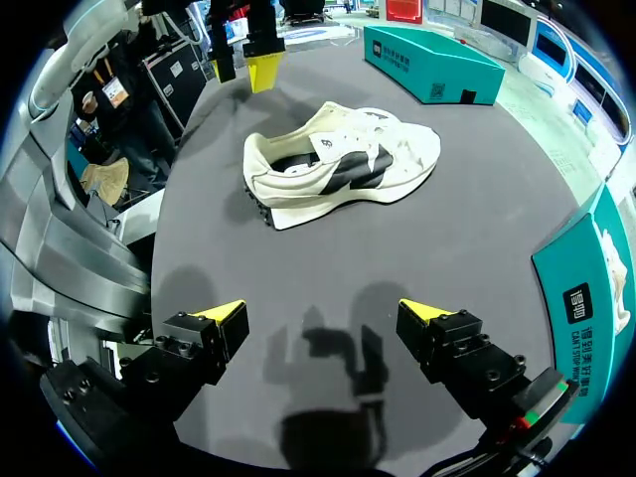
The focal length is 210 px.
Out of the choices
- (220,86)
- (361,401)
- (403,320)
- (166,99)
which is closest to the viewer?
(403,320)

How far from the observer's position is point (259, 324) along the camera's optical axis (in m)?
0.228

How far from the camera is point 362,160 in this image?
22.8cm

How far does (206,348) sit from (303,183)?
0.188 metres

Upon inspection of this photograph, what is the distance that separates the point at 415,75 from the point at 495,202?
342 millimetres

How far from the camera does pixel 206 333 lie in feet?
0.219

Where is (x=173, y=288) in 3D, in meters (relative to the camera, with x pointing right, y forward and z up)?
(-0.232, 0.259, -0.093)

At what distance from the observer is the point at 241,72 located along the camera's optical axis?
64.3cm

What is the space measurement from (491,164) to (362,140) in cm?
29.4

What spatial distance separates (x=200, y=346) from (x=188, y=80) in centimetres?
247.3

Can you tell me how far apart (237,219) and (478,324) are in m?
0.312

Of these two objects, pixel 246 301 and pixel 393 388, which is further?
pixel 246 301

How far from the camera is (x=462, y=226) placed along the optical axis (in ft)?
0.831

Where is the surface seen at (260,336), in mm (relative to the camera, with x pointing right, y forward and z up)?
(-73, 221, -129)

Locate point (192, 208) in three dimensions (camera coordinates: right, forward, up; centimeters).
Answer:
(-23.3, 32.5, 3.7)

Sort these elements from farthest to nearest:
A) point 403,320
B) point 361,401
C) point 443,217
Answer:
point 443,217 > point 361,401 > point 403,320

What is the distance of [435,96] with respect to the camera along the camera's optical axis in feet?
1.227

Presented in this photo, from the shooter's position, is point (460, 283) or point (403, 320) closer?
point (403, 320)

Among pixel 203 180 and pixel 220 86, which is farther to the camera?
pixel 220 86

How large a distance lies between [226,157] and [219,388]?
39.8 cm

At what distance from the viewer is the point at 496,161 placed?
30.0 centimetres

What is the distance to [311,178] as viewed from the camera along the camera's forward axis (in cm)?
22.1

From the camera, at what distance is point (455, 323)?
0.222 feet
